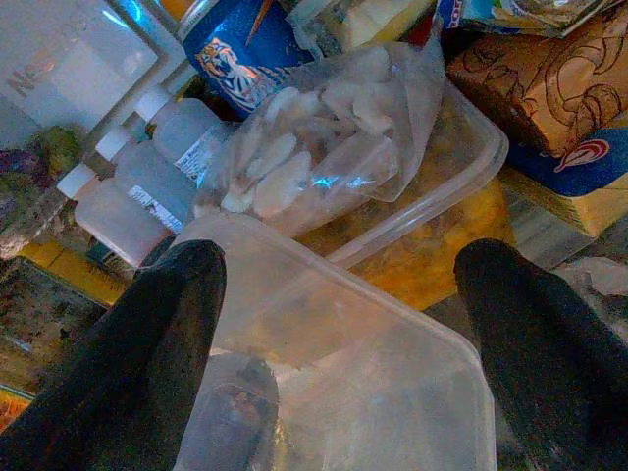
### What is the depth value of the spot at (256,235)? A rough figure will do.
Looks like 6 inches.

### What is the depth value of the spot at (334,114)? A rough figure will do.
Looks like 6 inches.

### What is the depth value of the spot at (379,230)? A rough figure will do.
Looks like 6 inches.

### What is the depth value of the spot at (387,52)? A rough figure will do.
Looks like 7 inches.

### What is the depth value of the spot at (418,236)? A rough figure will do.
Looks like 6 inches.

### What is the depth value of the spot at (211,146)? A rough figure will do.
Looks like 10 inches.

